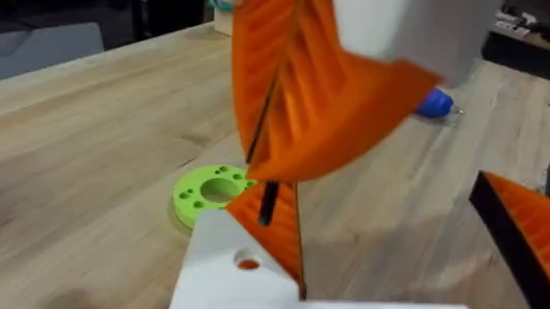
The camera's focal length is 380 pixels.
**Question:** I need the actual distance from the surface at (x=111, y=106) to the surface at (x=73, y=225), not the on-screen one. I need it in millimeters.
**Answer:** 223 mm

**Question:** Find the distance between the surface at (x=73, y=225) and the camera. I need it in millimeters.
**Answer:** 356 mm

**Question:** Estimate how far from the lens the surface at (x=215, y=188) is. I need it in millimeters.
**Answer:** 402 mm

**Question:** Let me check the distance from the surface at (x=266, y=78) to the surface at (x=516, y=29). I need it in millimeters.
**Answer:** 1762 mm

**Question:** What's the range from the camera to the surface at (x=111, y=106), in millimeters?
**Answer:** 533 mm

**Question:** Which has the larger distance to the camera, the surface at (x=515, y=75) or the surface at (x=516, y=29)?
**Answer:** the surface at (x=516, y=29)

**Question:** Find how much deeper the surface at (x=175, y=137) is than the surface at (x=266, y=78) in this image. I need it in millimeters.
**Answer:** 343 mm

